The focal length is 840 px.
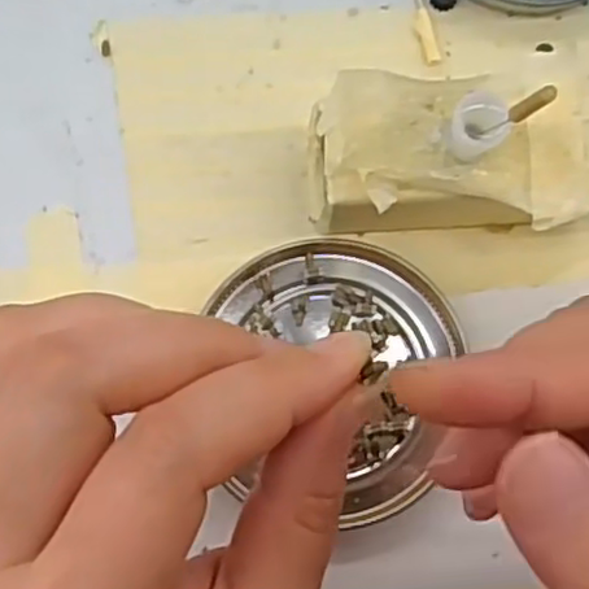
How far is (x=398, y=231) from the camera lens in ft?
0.831

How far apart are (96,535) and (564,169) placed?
152 mm

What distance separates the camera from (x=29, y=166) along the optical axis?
0.842 feet

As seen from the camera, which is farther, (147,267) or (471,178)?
(147,267)

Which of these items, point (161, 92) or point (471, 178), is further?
point (161, 92)

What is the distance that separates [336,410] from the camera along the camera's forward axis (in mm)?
158

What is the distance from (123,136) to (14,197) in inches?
1.44

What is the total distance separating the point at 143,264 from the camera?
0.250 metres

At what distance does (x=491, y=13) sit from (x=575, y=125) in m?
0.062

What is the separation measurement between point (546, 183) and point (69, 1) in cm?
15.4

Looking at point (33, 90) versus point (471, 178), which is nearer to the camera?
point (471, 178)

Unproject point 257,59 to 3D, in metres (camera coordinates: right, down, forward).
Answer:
(-0.011, -0.072, 0.263)

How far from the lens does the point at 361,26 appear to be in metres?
0.265

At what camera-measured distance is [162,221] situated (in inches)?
9.95

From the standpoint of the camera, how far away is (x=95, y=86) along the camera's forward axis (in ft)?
0.854

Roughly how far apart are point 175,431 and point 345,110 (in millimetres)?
109

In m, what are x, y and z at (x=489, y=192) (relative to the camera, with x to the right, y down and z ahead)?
(0.052, -0.027, 0.222)

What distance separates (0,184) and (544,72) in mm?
160

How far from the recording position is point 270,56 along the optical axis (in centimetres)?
26.3

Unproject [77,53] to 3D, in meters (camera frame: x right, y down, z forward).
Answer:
(-0.065, -0.073, 0.261)

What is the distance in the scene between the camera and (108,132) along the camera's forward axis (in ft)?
0.846
